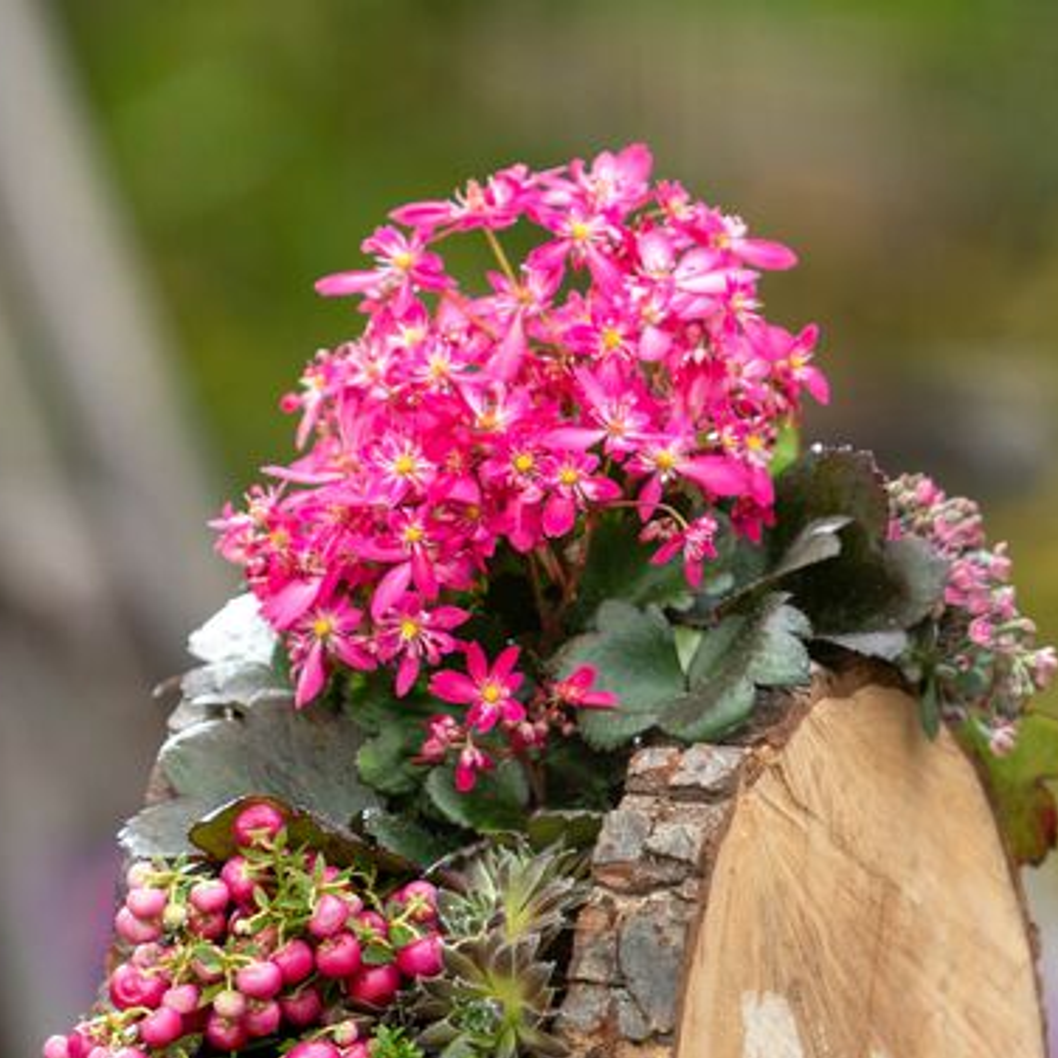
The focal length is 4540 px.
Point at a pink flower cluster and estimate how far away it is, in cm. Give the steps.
Location: (519, 417)
Opposite edges: (271, 620), (744, 232)
Size in the image = √((744 - 271)² + (620 - 232)²) = 612 px
Physical size ≈ 13.5 cm
Distance = focal length × physical size / size in the image = 4540 × 13.5 / 612 = 100.1 cm
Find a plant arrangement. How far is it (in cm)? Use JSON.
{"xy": [443, 904], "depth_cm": 99.1}
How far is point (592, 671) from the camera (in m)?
0.995
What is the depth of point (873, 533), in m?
1.026
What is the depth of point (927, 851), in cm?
107.5
